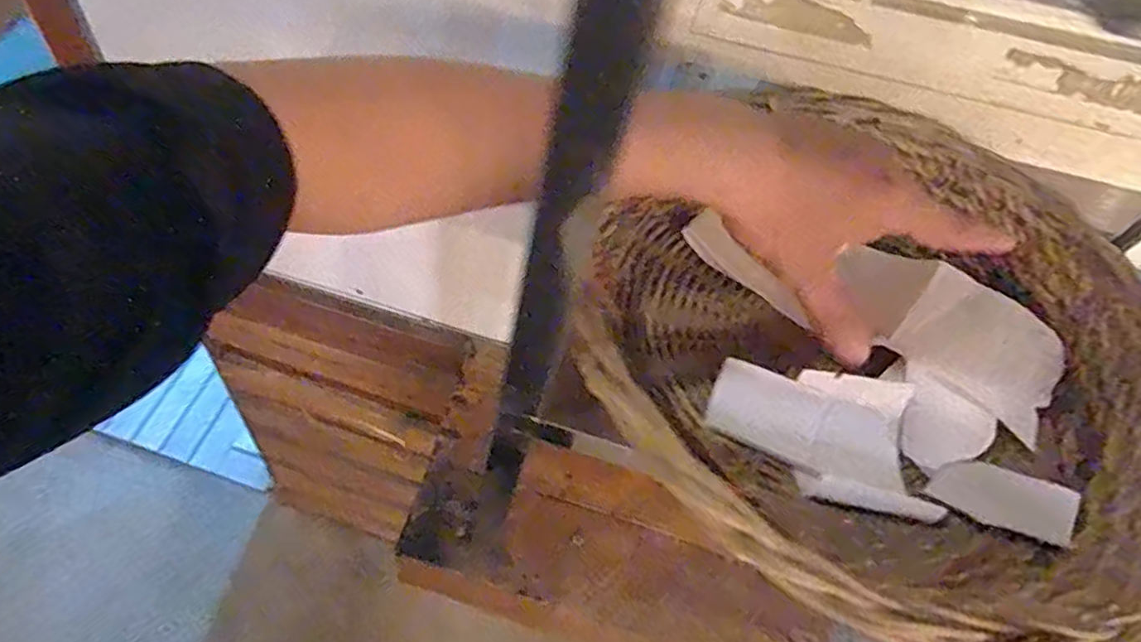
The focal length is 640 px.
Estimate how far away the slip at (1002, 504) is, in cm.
31.3
